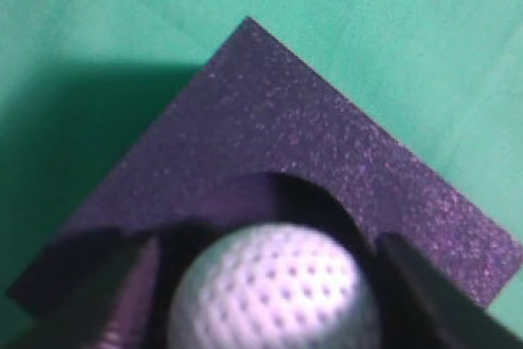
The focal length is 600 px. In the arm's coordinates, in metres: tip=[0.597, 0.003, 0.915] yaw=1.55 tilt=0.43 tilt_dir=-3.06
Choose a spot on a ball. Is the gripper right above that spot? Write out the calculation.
Ball: pixel (275, 321)
Spot straight below the gripper: (262, 227)
Offset right in the picture ≈ 0.003 m
Offset up in the picture ≈ -0.011 m
Picture right, in the arm's axes = (cos(yaw), sin(yaw)) = (cos(1.55), sin(1.55)) = (0.021, 1.000)
Picture up, in the arm's axes = (-sin(yaw), cos(yaw)) = (-1.000, 0.021)
Move = offset right × picture right + offset up × picture up = 0.003 × (0.021, 1.000) + (-0.011) × (-1.000, 0.021) = (0.011, 0.003) m
Goal = tip + move = (0.597, 0.003) + (0.011, 0.003) = (0.608, 0.006) m
Distance to move = √(0.011² + 0.003²) = 0.011 m
Lined up (within 0.02 m)? 0.011 < 0.02, so yes
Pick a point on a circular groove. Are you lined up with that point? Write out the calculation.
Circular groove: pixel (296, 196)
Spot straight below the gripper: (262, 227)
Offset right in the picture ≈ 0.007 m
Offset up in the picture ≈ 0.005 m
Picture right, in the arm's axes = (cos(yaw), sin(yaw)) = (cos(1.55), sin(1.55)) = (0.021, 1.000)
Picture up, in the arm's axes = (-sin(yaw), cos(yaw)) = (-1.000, 0.021)
Move = offset right × picture right + offset up × picture up = 0.007 × (0.021, 1.000) + 0.005 × (-1.000, 0.021) = (-0.005, 0.007) m
Goal = tip + move = (0.597, 0.003) + (-0.005, 0.007) = (0.592, 0.010) m
Distance to move = √((-0.005)² + 0.007²) = 0.009 m
Lined up (within 0.02 m)? 0.009 < 0.02, so yes
